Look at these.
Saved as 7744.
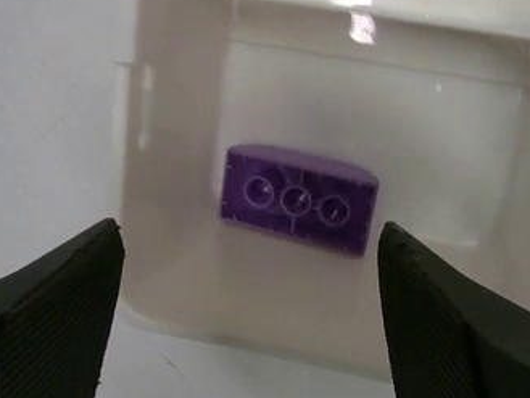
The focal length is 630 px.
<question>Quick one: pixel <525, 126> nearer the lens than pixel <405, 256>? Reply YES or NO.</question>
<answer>NO.</answer>
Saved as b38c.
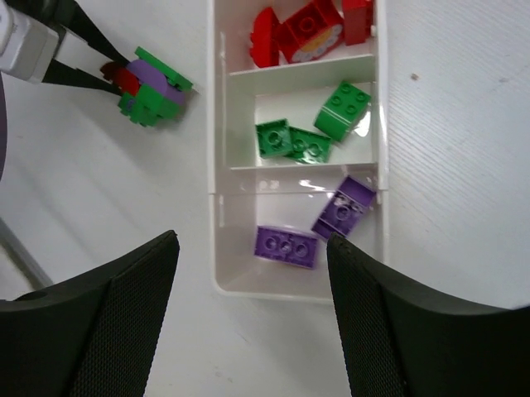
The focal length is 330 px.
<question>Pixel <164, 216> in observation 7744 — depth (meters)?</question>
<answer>0.236 m from the camera.</answer>
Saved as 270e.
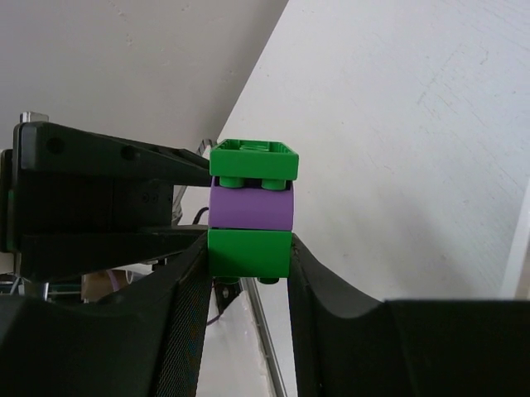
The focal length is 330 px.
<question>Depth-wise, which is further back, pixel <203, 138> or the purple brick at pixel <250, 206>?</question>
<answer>Looks like pixel <203, 138>.</answer>
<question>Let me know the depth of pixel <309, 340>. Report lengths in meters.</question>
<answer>Maybe 0.074 m.</answer>
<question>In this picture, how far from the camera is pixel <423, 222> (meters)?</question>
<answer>Estimated at 0.317 m.</answer>
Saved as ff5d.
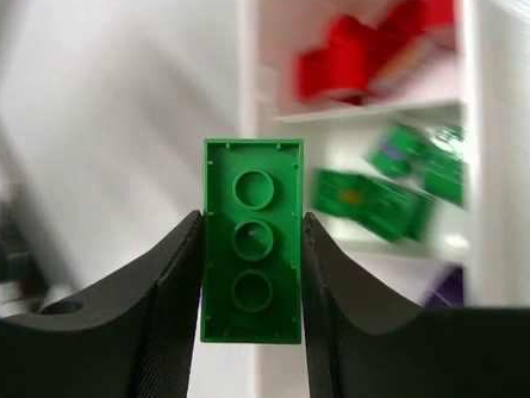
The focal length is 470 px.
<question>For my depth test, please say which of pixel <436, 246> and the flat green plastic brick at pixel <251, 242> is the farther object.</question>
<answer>That's pixel <436, 246>.</answer>
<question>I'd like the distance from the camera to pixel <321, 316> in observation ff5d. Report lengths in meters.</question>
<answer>I'd say 0.087 m.</answer>
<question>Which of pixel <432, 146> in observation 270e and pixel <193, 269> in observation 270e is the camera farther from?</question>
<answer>Pixel <432, 146> in observation 270e is farther.</answer>
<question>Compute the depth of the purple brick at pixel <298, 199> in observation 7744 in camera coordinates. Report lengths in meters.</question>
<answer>Approximately 0.259 m.</answer>
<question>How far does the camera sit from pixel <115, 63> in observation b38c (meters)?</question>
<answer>Roughly 0.352 m.</answer>
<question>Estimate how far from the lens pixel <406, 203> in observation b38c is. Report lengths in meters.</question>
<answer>About 0.312 m.</answer>
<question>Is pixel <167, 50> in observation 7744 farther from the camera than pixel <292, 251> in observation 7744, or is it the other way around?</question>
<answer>Pixel <292, 251> in observation 7744 is deeper.</answer>
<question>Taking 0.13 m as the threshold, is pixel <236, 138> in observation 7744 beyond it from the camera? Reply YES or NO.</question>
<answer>YES.</answer>
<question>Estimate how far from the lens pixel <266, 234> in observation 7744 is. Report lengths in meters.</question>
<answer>It's about 0.272 m away.</answer>
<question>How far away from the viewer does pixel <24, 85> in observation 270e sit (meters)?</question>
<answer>Its depth is about 0.618 m.</answer>
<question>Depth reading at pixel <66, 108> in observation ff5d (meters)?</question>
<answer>That's 0.640 m.</answer>
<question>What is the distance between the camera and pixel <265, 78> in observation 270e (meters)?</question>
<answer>Maybe 0.615 m.</answer>
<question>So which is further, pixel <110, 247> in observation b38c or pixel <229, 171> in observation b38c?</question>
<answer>Pixel <110, 247> in observation b38c is more distant.</answer>
